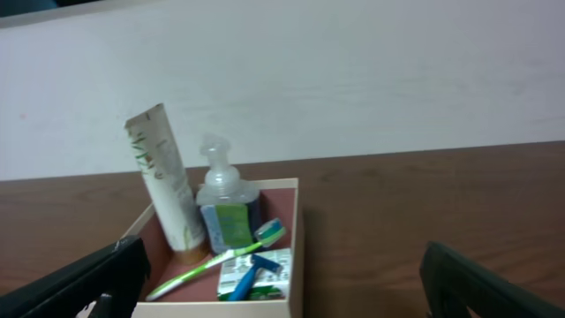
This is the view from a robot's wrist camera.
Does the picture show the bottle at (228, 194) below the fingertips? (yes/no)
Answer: no
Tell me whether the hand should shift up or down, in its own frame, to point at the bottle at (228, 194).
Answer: down
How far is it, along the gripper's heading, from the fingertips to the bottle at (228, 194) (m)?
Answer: approximately 0.212 m
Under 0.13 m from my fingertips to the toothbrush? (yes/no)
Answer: no
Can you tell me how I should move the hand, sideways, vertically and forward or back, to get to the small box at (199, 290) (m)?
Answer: 0.098 m to the left / 0.214 m down / 0.172 m forward
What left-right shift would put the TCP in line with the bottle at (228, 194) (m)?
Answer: 0.061 m to the left
